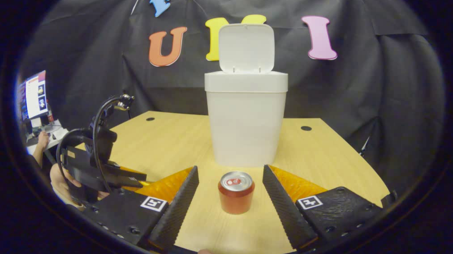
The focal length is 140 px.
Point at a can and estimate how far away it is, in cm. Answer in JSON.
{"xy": [235, 193], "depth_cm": 18.6}
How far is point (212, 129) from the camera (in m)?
0.365
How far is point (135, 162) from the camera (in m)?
0.360
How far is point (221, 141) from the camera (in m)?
0.368
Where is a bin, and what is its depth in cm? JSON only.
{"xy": [247, 118], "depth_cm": 33.5}
